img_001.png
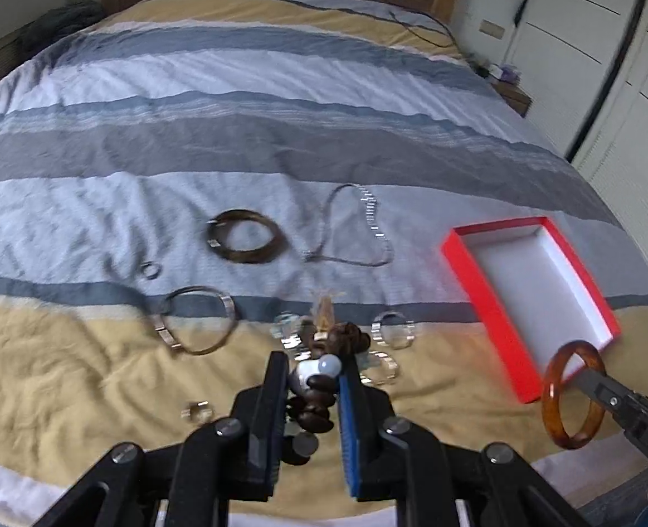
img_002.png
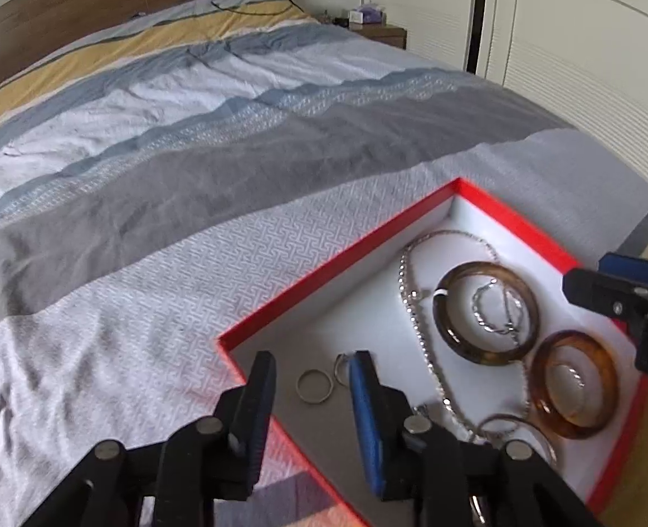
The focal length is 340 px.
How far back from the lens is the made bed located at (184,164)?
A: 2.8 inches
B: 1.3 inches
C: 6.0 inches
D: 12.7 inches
D
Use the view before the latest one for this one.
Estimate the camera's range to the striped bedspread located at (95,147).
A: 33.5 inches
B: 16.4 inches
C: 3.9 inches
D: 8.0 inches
B
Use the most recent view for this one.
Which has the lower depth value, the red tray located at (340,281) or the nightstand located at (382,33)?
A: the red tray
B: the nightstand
A
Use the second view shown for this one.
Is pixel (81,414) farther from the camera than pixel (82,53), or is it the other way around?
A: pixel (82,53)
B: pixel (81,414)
A
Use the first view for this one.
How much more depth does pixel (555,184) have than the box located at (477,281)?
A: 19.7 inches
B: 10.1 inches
B
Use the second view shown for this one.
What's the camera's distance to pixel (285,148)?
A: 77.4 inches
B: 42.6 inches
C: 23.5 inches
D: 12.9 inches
D
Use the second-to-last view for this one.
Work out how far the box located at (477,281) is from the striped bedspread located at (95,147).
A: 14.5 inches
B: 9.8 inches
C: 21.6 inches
C
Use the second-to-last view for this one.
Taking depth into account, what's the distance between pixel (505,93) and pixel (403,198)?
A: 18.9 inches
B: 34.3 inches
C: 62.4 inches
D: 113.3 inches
C
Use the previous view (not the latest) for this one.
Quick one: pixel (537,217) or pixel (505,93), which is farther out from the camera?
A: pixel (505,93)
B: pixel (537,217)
A
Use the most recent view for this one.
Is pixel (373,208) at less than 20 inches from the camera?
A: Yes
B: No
A
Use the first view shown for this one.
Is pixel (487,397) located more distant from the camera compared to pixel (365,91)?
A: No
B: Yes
A
